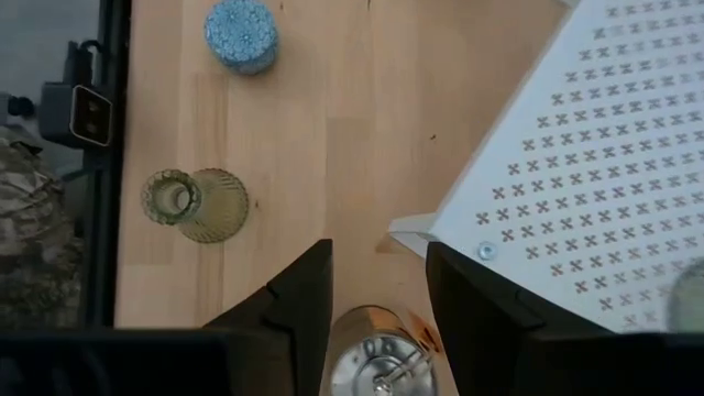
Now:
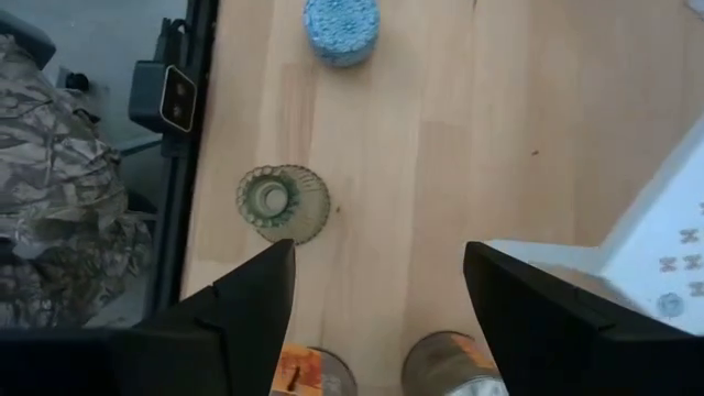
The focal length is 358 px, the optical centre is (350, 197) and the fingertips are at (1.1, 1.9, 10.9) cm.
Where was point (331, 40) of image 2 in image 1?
[231, 50]
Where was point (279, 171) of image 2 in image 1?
[178, 173]
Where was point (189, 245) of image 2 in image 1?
[119, 253]
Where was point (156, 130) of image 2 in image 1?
[76, 147]
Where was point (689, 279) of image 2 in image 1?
[500, 228]
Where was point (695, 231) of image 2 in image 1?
[502, 189]
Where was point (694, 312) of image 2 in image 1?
[505, 255]
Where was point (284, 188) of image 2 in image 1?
[186, 188]
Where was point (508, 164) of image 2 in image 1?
[408, 150]
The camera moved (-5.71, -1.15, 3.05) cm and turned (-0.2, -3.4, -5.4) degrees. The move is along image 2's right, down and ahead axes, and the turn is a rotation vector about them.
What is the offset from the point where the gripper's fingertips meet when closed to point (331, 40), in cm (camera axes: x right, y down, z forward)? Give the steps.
In image 1: (231, 50)
Lens distortion: small
Corrected for the turn = (231, 50) rotated by (0.2, 3.4, 5.4) degrees = (268, 42)
Parallax in x = 268 - 331 = -63 px
Pixels from centre = 268 - 350 = -82 px
Depth = (focal length * move right - pixels from centre * move ahead) / parallax = (358 * (-5.71) - (-82) * 3.05) / (-63) = (-2044.18 - (-250.1)) / (-63) = -1794.08 / (-63) = 28.5 cm
Right of the camera = (x - centre x) * depth / focal length = (331 - 350) * 28.5 / 358 = -1.5 cm
Down from the camera = (y - centre y) * depth / focal length = (40 - 197) * 28.5 / 358 = -12.5 cm
From the fingertips = (right, down, depth) - fingertips = (-1.5, -12.5, 28.5) - (1.1, 1.9, 10.9) = (-2.6, -14.4, 17.6) cm
Between the fingers? no
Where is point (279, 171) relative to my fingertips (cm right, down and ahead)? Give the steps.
In image 1: (178, 173)
Lens distortion: small
Corrected for the turn = (178, 173) rotated by (0.2, 3.4, 5.4) degrees = (206, 158)
Parallax in x = 206 - 279 = -73 px
Pixels from centre = 206 - 350 = -144 px
Depth = (focal length * move right - pixels from centre * move ahead) / parallax = (358 * (-5.71) - (-144) * 3.05) / (-73) = (-2044.18 - (-439.2)) / (-73) = -1604.98 / (-73) = 22.0 cm
Right of the camera = (x - centre x) * depth / focal length = (279 - 350) * 22.0 / 358 = -4.4 cm
Down from the camera = (y - centre y) * depth / focal length = (171 - 197) * 22.0 / 358 = -1.6 cm
From the fingertips = (right, down, depth) - fingertips = (-4.4, -1.6, 22.0) - (1.1, 1.9, 10.9) = (-5.5, -3.5, 11.1) cm
Between the fingers? no
